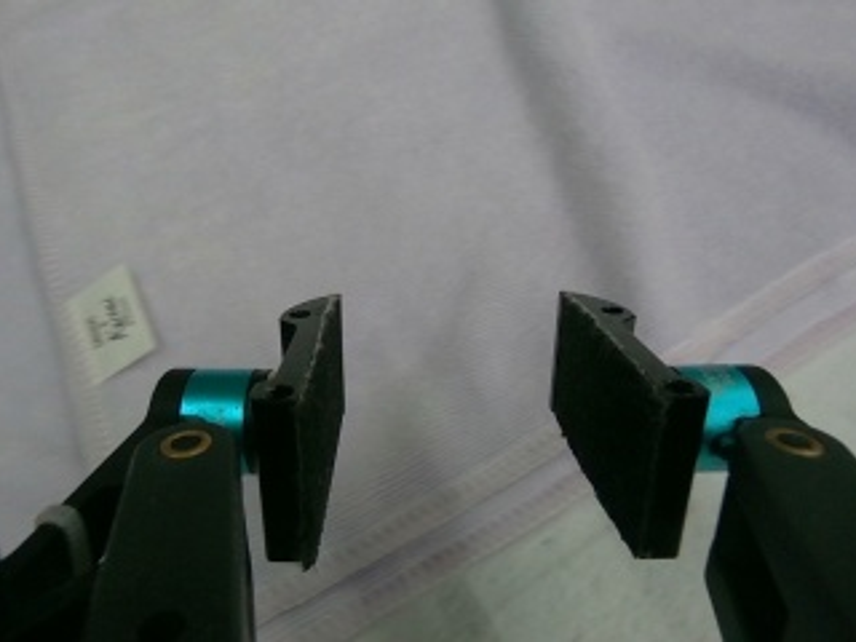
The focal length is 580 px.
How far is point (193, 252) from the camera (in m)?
0.167
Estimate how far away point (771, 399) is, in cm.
7.7
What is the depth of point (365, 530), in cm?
12.6
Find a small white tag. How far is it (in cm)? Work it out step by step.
Pixel: (111, 322)
Edge pixels: (79, 335), (142, 312)
Size in pixels = sqrt((142 - 79)^2 + (335 - 312)^2) = 67 px
Physical size ≈ 1.7 cm
Distance = focal length * physical size / size in pixels = 580 * 1.7 / 67 = 14.7 cm
